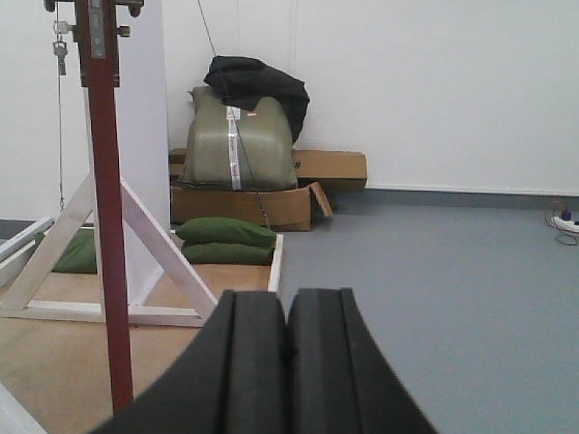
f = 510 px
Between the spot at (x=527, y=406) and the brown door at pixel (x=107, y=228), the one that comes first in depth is the brown door at pixel (x=107, y=228).
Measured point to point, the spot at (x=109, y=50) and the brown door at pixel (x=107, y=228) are 0.302 metres apart.
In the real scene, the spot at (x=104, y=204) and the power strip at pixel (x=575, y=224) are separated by 2.951 metres, point to point.
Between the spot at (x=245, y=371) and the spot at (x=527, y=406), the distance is 1.705 metres.
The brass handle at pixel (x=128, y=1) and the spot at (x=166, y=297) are 1.406 metres apart.
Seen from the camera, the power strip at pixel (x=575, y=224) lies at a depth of 3.051 metres.
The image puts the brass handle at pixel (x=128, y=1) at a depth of 0.872 metres.
